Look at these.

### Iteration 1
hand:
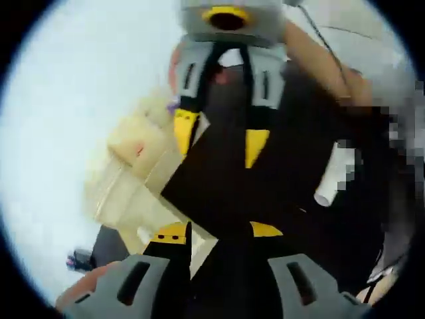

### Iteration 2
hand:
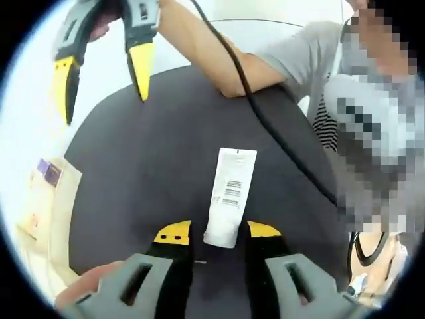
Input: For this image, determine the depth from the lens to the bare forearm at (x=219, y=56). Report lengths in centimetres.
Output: 17.7
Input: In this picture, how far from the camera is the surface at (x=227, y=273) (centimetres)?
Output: 10.0
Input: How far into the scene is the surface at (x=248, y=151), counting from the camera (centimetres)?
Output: 16.7
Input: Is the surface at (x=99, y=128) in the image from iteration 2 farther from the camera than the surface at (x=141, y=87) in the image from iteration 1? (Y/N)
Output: N.
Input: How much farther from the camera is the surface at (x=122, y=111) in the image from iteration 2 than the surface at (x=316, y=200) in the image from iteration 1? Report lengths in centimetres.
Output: 15.6
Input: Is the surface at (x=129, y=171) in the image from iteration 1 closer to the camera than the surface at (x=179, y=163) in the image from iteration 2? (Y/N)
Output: N.
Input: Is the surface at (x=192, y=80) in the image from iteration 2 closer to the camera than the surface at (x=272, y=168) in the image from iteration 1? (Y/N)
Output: N.
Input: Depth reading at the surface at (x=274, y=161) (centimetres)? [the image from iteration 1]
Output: 22.3
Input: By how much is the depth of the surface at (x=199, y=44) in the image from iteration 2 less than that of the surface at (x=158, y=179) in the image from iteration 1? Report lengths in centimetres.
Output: 13.6
